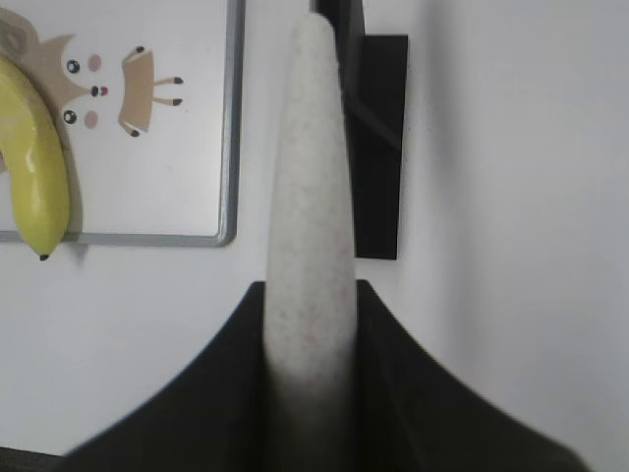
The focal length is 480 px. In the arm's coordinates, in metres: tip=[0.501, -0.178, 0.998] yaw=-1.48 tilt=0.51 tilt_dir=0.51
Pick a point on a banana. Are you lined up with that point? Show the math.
Banana: at (39, 167)
Where the gripper would land: (311, 319)
Offset right in the picture: about -0.226 m
Offset up in the picture: about 0.068 m
Picture right, in the arm's axes = (cos(yaw), sin(yaw)) = (cos(-1.48), sin(-1.48)) = (0.091, -0.996)
Picture up, in the arm's axes = (-sin(yaw), cos(yaw)) = (0.996, 0.091)
Move = offset right * picture right + offset up * picture up = -0.226 * (0.091, -0.996) + 0.068 * (0.996, 0.091) = (0.047, 0.231) m
Goal = tip + move = (0.501, -0.178) + (0.047, 0.231) = (0.548, 0.053) m
Distance to move = sqrt(0.047^2 + 0.231^2) = 0.236 m
Lined up (within 0.02 m)? 0.236 >= 0.02, so no
